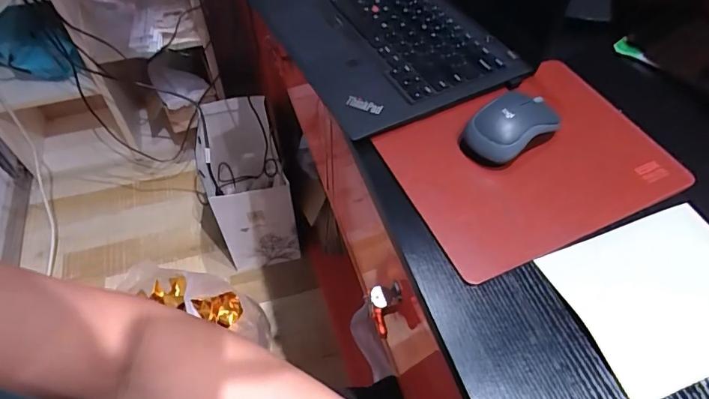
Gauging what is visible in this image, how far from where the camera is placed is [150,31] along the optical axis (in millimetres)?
1102

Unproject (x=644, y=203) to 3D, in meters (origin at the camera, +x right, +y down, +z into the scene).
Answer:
(0.242, 0.003, 0.383)

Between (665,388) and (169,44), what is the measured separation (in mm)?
1151

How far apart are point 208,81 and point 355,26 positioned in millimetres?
855

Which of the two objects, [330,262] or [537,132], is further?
[330,262]

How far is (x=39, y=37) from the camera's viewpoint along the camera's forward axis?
106.9 centimetres

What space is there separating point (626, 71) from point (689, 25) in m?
0.081

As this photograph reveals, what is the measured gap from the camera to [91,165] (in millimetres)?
1427

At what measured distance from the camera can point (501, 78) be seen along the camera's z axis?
456 mm

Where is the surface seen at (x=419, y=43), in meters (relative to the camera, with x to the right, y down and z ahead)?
(0.069, -0.167, 0.490)

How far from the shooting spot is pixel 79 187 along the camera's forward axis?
53.06 inches

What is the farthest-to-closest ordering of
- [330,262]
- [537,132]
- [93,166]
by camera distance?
[93,166], [330,262], [537,132]

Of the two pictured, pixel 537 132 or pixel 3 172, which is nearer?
pixel 537 132

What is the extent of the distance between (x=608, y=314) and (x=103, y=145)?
4.785 ft

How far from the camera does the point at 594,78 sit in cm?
48.1

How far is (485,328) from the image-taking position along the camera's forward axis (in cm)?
32.5

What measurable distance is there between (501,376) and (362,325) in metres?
0.784

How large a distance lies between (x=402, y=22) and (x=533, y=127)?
0.214 metres

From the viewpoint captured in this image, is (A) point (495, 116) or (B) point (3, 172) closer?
(A) point (495, 116)

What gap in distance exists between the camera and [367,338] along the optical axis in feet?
3.520

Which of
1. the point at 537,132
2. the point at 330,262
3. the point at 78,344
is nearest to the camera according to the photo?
the point at 78,344

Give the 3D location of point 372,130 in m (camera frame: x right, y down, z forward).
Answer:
(0.016, -0.065, 0.428)

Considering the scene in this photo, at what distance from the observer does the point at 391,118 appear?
43.6 cm
